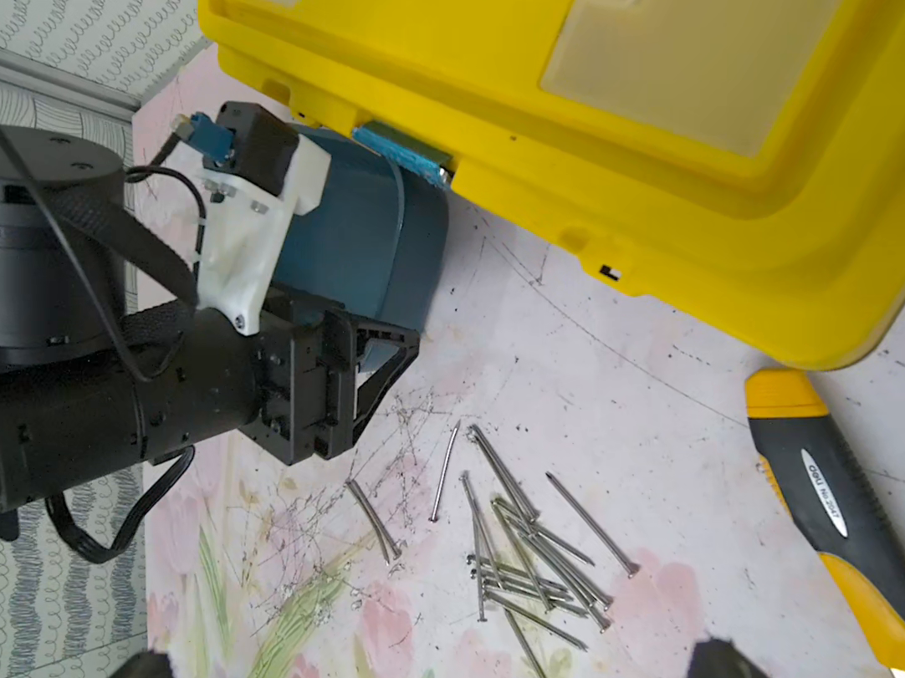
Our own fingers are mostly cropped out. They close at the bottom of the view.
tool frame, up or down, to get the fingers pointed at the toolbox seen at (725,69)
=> Up
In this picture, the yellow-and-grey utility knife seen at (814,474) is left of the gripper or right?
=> Right
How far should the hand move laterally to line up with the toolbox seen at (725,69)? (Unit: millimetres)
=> Right by 74 mm
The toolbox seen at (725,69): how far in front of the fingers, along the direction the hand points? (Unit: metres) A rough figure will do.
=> 0.09 m
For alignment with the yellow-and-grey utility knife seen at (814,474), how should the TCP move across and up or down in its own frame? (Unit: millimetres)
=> Right by 176 mm / down by 71 mm
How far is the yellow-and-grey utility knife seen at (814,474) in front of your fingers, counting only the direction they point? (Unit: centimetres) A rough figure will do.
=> 15 cm
